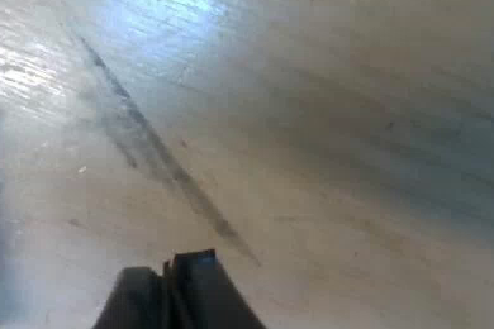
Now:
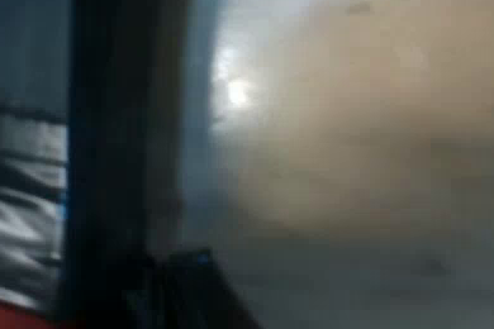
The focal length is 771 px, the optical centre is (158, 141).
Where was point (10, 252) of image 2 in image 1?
moved
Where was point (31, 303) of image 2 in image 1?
moved
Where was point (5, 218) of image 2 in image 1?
moved
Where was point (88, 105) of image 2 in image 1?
moved
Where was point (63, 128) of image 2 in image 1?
moved
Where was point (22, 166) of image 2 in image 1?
moved
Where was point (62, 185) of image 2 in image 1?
moved
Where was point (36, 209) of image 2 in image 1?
moved
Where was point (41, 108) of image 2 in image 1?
moved
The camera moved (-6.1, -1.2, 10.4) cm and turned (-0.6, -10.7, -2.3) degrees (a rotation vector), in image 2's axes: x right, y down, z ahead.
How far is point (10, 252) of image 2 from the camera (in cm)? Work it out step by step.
Same point in image 1: it moved, so can't triangulate
Estimated depth: about 9.1 cm
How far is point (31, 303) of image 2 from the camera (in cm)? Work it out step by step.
Same point in image 1: it moved, so can't triangulate
Estimated depth: about 9.1 cm
